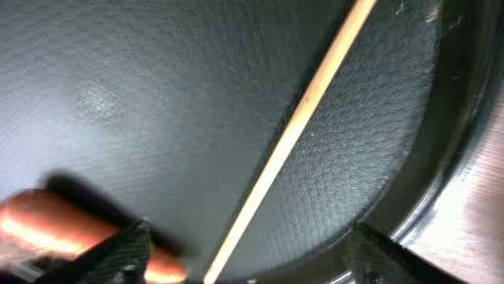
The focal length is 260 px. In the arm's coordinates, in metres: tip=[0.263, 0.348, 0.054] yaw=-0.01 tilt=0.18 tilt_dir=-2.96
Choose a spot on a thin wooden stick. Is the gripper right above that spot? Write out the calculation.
Thin wooden stick: pixel (299, 121)
Going straight down, the gripper lands at: (268, 157)
Offset right in the picture ≈ 0.015 m
Offset up in the picture ≈ 0.023 m
Picture right, in the arm's axes = (cos(yaw), sin(yaw)) = (cos(-0.01), sin(-0.01)) = (1.000, -0.010)
Picture up, in the arm's axes = (-sin(yaw), cos(yaw)) = (0.010, 1.000)
Move = offset right · picture right + offset up · picture up = 0.015 · (1.000, -0.010) + 0.023 · (0.010, 1.000) = (0.015, 0.023) m
Goal = tip + move = (0.263, 0.348) + (0.015, 0.023) = (0.278, 0.371) m
Length of the move = √(0.015² + 0.023²) = 0.027 m
Lined up (within 0.02 m)? 0.027 ≥ 0.02, so no
